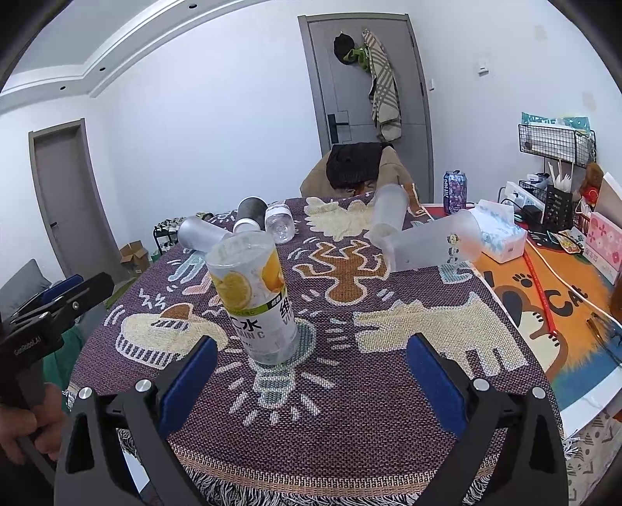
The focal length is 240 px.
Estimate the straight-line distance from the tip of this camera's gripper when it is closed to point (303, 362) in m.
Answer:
0.131

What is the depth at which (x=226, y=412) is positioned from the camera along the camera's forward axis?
0.640 feet

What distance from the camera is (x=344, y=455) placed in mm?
147

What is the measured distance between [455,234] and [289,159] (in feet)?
5.615

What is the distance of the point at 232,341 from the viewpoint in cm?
28.1

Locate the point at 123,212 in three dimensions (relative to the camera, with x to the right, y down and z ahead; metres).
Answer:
(-2.155, -0.625, 2.076)

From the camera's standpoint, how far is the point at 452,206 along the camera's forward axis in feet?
1.723

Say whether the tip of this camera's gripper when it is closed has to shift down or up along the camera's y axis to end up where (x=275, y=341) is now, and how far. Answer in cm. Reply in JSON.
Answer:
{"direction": "down", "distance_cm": 3.5}

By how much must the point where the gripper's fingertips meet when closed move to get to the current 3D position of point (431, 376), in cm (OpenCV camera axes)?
(4.8, 0.8, -4.8)

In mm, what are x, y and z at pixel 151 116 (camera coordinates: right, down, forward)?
(-1523, -1424, 1554)

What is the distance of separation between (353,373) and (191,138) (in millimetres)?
2206

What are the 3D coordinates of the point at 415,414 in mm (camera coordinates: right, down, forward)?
(92, 130, 166)

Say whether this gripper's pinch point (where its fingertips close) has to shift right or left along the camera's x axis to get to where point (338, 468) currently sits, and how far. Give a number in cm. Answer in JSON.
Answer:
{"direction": "right", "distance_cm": 2.0}

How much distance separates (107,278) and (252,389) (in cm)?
17.3

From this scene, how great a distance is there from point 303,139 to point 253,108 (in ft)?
1.635

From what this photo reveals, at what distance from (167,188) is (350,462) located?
2.461 metres

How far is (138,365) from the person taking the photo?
250 mm

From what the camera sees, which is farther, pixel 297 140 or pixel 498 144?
pixel 297 140

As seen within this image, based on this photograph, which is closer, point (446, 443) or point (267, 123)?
point (446, 443)

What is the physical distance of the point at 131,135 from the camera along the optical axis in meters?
1.634

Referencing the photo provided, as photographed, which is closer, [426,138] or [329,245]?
[329,245]

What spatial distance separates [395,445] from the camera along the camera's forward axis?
0.475 ft

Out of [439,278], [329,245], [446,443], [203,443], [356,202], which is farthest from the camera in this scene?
[356,202]

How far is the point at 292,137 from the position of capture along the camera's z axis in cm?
167.0

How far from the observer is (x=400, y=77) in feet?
4.320

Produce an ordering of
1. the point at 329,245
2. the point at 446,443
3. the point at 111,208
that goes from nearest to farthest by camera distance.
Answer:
1. the point at 446,443
2. the point at 329,245
3. the point at 111,208

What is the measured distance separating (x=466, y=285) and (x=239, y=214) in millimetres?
504
